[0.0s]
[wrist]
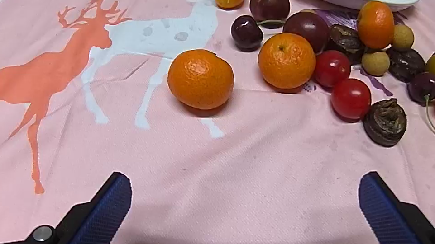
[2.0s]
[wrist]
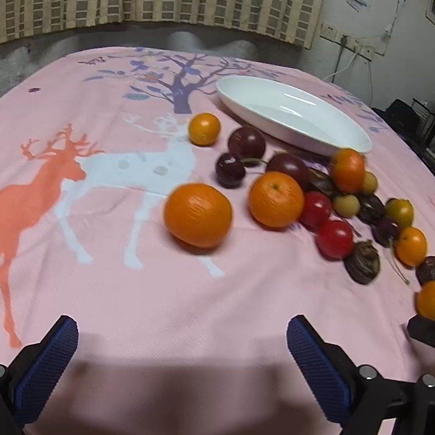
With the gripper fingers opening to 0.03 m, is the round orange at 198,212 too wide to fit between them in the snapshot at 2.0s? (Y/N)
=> Y
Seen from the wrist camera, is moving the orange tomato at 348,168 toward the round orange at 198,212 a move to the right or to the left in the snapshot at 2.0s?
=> Left
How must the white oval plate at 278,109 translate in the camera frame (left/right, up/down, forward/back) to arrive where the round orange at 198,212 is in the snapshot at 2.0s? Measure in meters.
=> 0.155 m to the left, 0.212 m down, 0.217 m back
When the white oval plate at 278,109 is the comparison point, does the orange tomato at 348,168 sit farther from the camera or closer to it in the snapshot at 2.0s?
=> Closer
